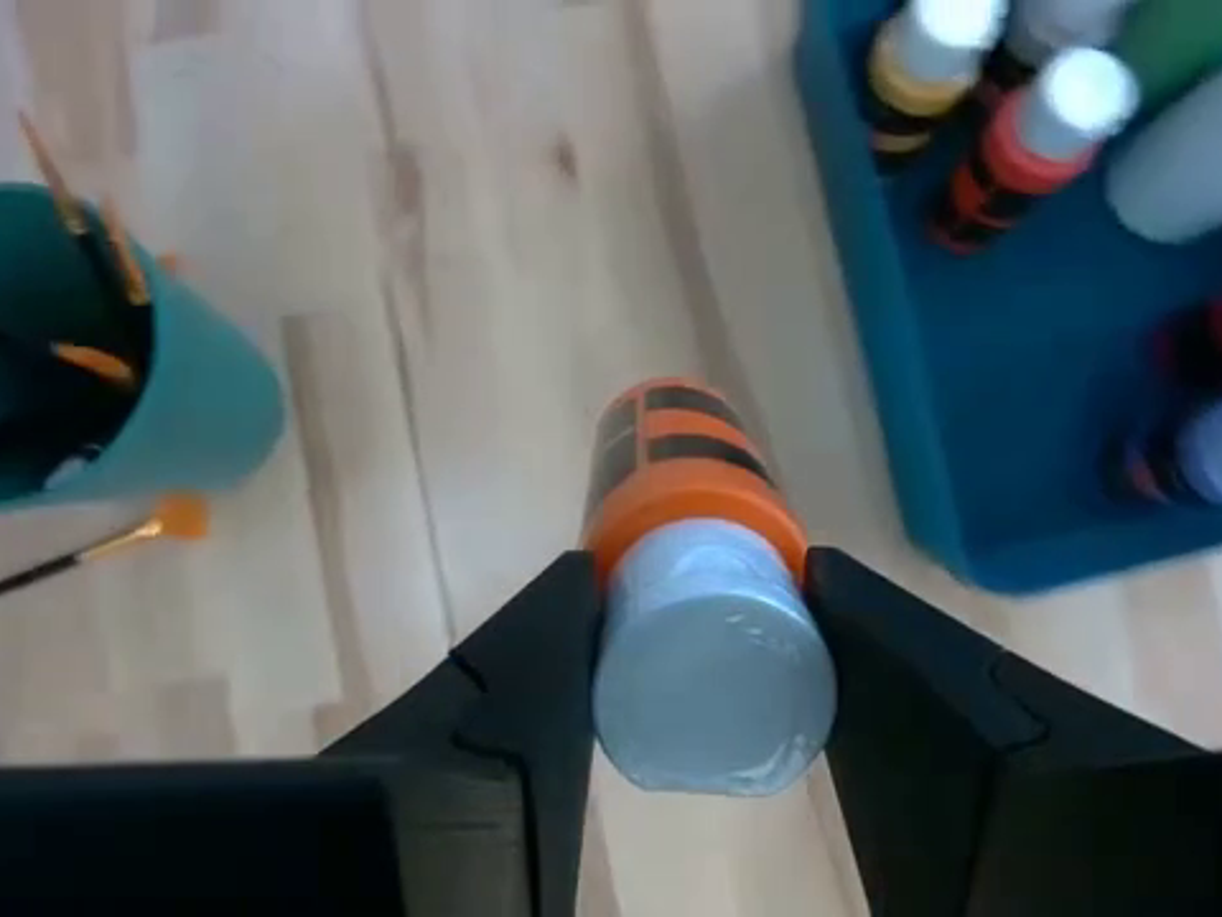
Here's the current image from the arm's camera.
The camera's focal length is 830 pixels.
From the image, the width of the white cap located at <714, 678> is estimated at 0.9 inches.
The camera is separated from the tray located at <1004, 332> by 13.6 inches.
